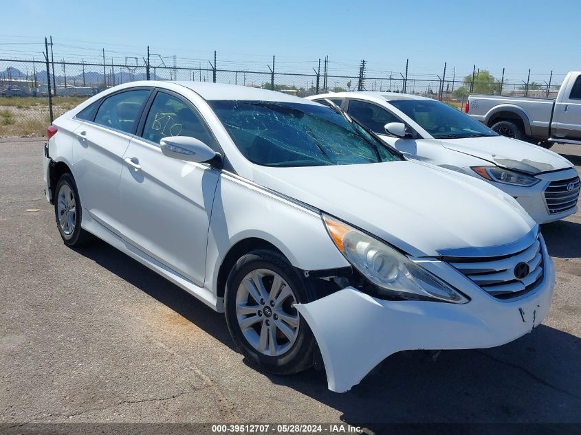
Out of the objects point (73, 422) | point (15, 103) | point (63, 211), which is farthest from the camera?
point (15, 103)

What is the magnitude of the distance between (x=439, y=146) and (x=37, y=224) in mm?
4662

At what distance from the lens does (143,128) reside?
439cm

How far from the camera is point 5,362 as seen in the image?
332 cm

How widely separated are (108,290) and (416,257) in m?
2.68

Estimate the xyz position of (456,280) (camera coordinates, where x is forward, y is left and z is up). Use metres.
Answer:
(2.79, -0.82, -0.31)

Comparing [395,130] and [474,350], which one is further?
[395,130]

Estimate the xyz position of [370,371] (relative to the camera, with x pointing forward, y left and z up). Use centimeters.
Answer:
(274, -38, -74)

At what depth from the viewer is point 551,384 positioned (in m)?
3.36

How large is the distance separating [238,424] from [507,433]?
1.35 m

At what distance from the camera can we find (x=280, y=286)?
3.12 metres

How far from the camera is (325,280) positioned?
286 cm

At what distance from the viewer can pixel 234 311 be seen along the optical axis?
338 centimetres

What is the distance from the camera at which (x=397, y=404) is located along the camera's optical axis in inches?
121

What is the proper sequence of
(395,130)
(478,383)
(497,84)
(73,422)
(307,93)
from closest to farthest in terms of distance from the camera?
(73,422), (478,383), (395,130), (307,93), (497,84)

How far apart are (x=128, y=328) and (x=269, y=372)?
3.68 ft

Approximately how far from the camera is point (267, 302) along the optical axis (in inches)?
126

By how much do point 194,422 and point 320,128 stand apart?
240cm

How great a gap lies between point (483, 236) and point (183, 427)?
6.02 ft

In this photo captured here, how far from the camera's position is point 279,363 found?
10.4 ft

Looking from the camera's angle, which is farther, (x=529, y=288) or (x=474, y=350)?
(x=474, y=350)

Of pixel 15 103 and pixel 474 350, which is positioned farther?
pixel 15 103

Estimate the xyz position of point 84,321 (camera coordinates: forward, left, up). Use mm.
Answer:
(3904, 1413, -718)
